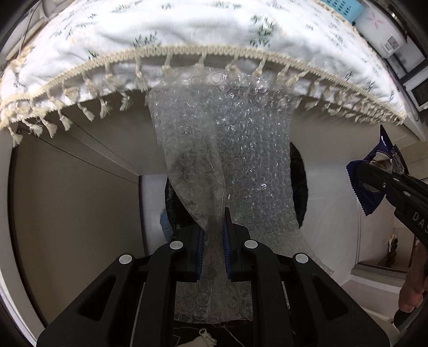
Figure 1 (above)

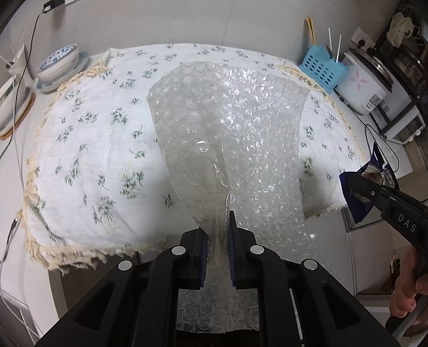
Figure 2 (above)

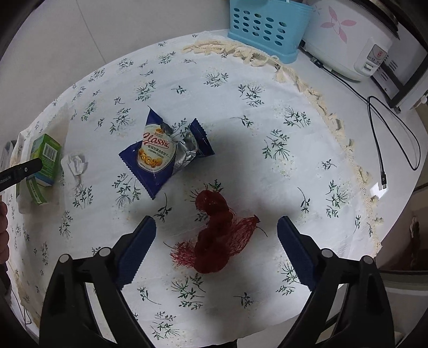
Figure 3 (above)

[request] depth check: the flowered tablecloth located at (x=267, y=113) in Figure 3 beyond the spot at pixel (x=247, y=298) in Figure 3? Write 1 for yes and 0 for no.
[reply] 1
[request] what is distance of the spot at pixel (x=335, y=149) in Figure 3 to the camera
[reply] Roughly 0.189 meters
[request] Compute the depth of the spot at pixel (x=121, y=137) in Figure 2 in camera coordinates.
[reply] Roughly 0.264 meters
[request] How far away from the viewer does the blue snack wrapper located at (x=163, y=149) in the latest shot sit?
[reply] Roughly 0.171 meters
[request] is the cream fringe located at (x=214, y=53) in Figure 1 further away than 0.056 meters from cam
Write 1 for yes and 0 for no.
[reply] 1
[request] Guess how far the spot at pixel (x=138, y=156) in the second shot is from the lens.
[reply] Roughly 0.256 meters
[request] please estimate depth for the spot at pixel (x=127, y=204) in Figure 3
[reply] Roughly 0.168 meters
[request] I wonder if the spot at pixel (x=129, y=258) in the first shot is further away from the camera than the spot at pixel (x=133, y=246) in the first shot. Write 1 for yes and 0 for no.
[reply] 0
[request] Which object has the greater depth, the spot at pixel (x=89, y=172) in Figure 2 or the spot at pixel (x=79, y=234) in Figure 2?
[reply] The spot at pixel (x=89, y=172) in Figure 2
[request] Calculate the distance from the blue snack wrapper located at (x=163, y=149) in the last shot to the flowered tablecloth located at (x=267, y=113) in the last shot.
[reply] Roughly 0.143 meters
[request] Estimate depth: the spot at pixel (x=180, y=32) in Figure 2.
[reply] Roughly 0.403 meters
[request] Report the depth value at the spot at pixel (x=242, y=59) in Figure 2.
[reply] Roughly 0.452 meters
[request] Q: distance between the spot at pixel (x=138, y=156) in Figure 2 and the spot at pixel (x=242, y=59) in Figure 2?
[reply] Roughly 0.436 meters
